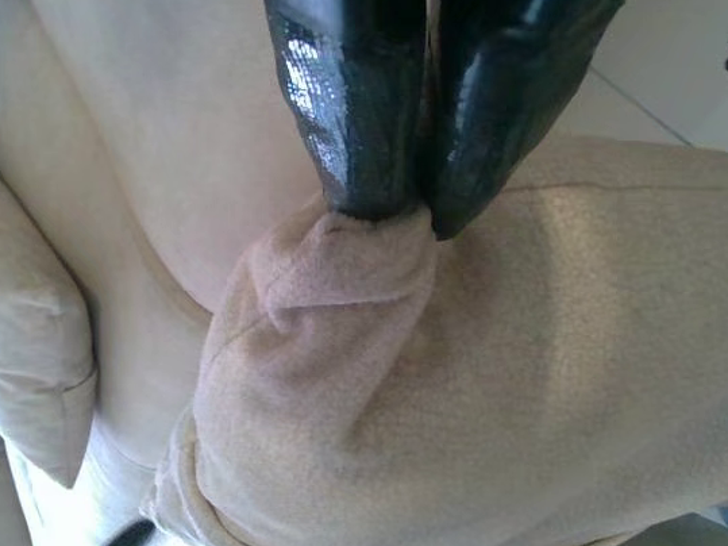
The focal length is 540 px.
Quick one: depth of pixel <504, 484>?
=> Approximately 0.114 metres
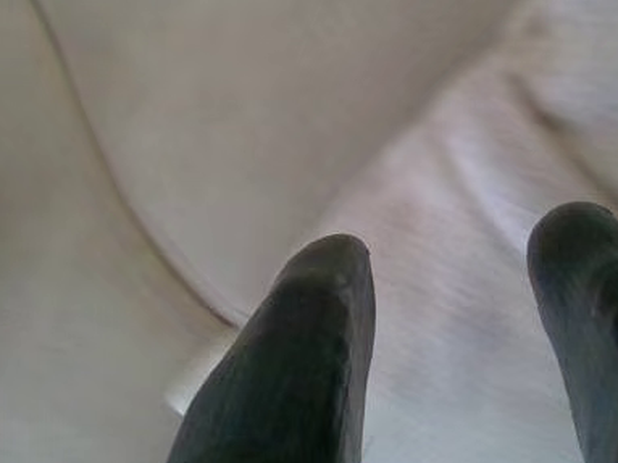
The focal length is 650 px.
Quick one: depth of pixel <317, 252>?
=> Approximately 0.092 metres
